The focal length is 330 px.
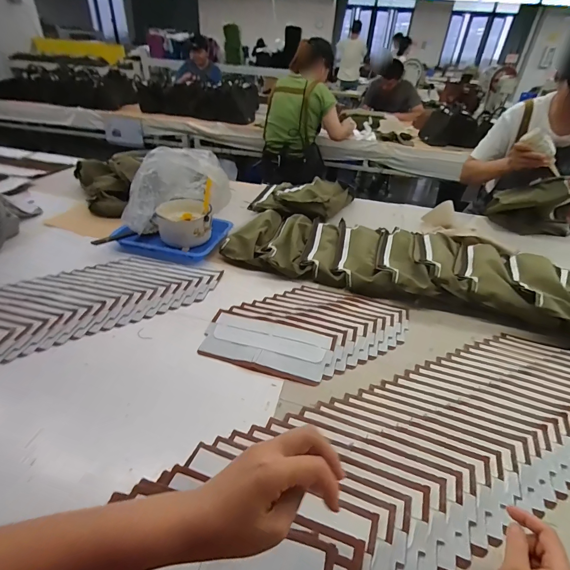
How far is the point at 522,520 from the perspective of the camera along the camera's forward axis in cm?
35.6

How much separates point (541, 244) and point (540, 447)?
0.84 m

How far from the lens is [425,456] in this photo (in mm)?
466

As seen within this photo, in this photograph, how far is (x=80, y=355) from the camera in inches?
23.35

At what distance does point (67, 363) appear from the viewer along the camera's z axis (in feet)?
1.94

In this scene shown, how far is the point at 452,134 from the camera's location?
2.32 m

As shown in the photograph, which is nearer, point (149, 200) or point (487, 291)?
point (487, 291)

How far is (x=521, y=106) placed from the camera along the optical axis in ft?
3.97

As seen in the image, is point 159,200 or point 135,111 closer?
point 159,200

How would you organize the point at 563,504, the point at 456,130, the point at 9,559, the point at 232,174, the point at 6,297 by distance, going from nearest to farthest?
the point at 9,559 < the point at 563,504 < the point at 6,297 < the point at 456,130 < the point at 232,174

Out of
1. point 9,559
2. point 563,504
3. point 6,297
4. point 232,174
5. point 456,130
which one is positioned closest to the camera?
point 9,559

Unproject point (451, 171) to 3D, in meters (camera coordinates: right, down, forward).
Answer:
(1.269, -0.868, 2.551)

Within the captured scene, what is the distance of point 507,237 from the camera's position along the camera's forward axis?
3.521ft

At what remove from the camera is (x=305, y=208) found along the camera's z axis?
109.2cm

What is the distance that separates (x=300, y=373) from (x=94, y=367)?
14.49 inches

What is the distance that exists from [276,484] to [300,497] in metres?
0.04

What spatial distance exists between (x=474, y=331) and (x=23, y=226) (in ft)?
4.02

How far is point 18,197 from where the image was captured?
1097 mm

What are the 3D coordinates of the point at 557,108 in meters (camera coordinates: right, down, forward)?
(0.901, -0.584, 1.106)

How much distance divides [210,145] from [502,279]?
7.564 ft

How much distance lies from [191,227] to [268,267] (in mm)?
229

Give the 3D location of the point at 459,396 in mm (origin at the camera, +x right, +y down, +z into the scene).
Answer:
(290, 185, 557)
